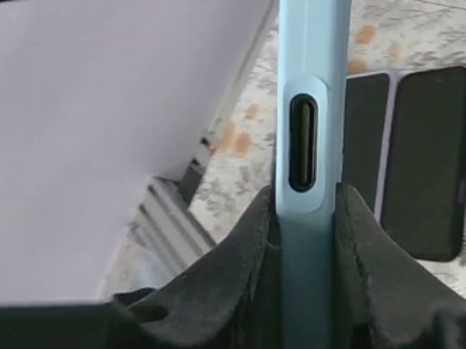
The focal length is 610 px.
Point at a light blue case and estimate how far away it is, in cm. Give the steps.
Position in the image: (324, 42)
Endpoints: (278, 72), (344, 76)
Size in the image = √((344 - 278)² + (76 - 72)²) = 66 px
Actual size ≈ 1.3 cm
Depth = focal length · actual size / size in the image = 610 · 1.3 / 66 = 12.0 cm
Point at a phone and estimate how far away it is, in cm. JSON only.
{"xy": [427, 172], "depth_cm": 47.1}
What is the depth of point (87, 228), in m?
0.788
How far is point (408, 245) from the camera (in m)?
0.467
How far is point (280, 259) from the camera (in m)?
0.113
